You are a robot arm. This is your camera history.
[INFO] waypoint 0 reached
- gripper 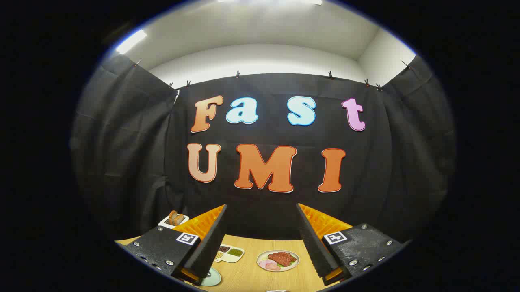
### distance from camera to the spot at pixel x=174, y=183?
35.9 inches.

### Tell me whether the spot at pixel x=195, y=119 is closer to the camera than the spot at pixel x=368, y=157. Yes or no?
No.

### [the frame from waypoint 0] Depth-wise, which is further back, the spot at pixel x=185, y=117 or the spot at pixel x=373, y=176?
The spot at pixel x=185, y=117.

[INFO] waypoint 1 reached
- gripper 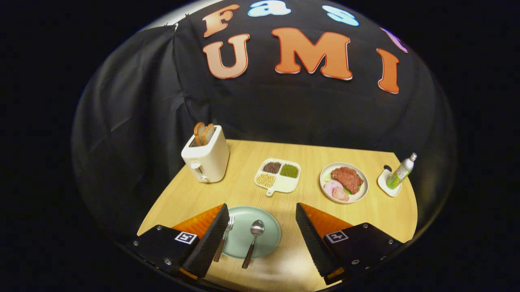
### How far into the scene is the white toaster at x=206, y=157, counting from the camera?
16.5 inches.

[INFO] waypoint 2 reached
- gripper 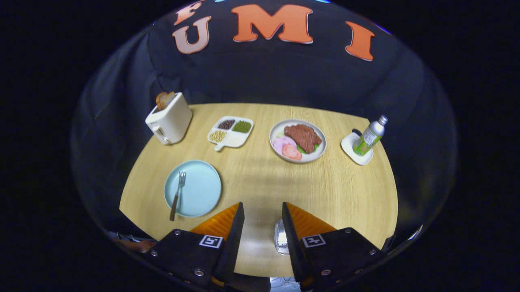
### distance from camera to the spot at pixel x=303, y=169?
15.5 inches.

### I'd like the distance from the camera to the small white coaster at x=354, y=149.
16.0 inches.

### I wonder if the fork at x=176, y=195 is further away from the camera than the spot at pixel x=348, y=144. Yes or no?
No.

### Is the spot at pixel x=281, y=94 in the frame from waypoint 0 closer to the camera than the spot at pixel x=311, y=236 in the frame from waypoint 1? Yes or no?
No.

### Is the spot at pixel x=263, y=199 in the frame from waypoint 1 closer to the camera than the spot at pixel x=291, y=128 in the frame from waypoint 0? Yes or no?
Yes.

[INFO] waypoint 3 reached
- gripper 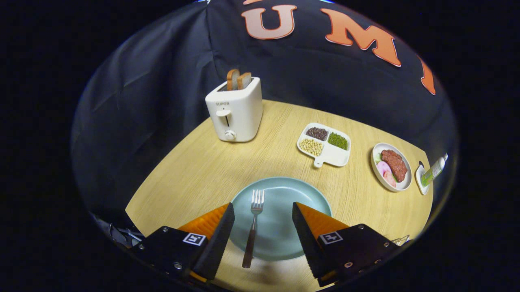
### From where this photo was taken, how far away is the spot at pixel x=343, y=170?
12.1 inches.

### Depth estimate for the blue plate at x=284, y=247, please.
7.3 inches.

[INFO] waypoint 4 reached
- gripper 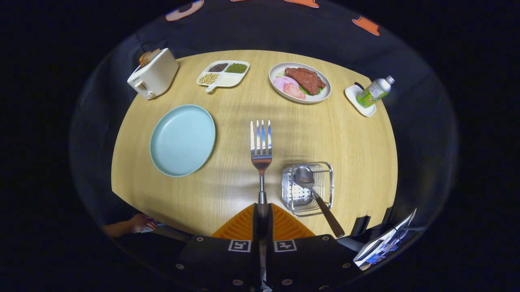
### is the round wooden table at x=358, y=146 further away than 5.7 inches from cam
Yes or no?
Yes.

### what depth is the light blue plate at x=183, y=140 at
12.1 inches.

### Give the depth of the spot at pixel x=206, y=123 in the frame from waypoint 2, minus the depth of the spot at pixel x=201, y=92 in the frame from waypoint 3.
-6.1 inches.

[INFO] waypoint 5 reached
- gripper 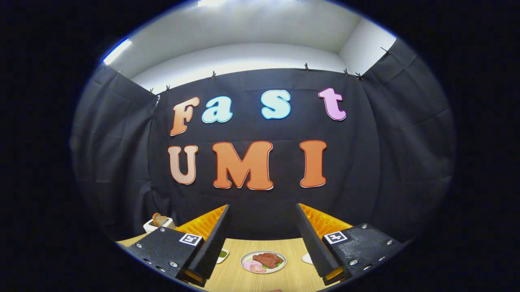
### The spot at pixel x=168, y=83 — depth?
39.6 inches.

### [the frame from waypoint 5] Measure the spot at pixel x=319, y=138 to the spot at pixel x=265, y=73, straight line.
26.8 inches.

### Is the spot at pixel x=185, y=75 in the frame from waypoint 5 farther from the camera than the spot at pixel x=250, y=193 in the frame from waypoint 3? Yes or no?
Yes.

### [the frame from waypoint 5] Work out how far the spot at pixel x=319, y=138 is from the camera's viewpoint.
29.2 inches.

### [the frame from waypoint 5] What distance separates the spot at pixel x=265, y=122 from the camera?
31.0 inches.

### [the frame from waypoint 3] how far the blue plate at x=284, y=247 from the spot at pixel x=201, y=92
37.5 inches.

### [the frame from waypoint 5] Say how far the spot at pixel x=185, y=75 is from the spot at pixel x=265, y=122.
43.5 inches.

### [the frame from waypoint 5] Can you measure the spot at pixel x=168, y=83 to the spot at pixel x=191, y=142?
39.4 inches.

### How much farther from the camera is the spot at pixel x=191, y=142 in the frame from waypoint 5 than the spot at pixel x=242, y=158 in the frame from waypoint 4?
20.5 inches.

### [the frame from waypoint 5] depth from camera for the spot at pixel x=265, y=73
33.5 inches.

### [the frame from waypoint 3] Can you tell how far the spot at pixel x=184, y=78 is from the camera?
22.9 inches.

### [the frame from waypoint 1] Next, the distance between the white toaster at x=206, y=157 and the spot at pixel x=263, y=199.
9.8 inches.

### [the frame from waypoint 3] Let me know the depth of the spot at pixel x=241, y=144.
16.1 inches.

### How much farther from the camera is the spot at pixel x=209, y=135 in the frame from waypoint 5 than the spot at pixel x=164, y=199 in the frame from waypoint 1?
15.9 inches.

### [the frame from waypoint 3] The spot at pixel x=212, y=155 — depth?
14.9 inches.

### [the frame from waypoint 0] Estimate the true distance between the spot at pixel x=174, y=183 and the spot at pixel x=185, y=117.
25.8 inches.

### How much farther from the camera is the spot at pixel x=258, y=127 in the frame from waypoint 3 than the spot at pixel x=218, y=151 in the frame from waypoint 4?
4.9 inches.

